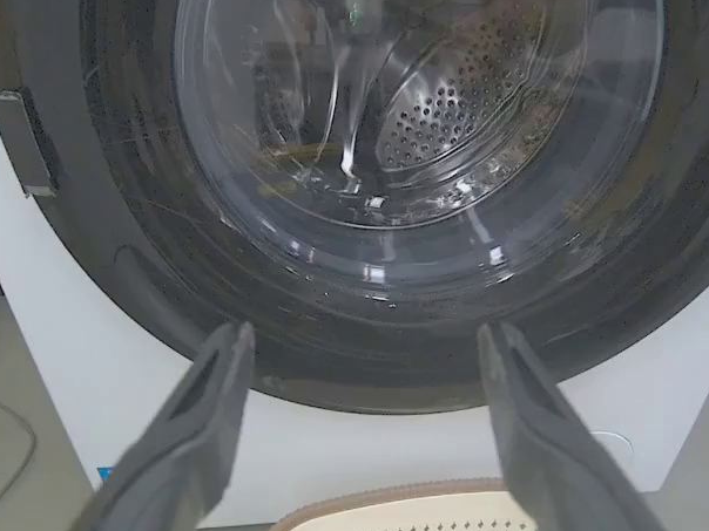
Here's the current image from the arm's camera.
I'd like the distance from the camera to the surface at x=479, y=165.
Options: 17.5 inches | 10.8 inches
17.5 inches
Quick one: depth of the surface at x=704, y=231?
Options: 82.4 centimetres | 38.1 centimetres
38.1 centimetres
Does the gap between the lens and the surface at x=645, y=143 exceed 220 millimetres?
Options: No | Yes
Yes
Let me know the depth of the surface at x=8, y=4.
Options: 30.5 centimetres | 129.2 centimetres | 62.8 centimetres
30.5 centimetres
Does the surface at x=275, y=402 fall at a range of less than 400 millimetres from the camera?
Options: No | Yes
No
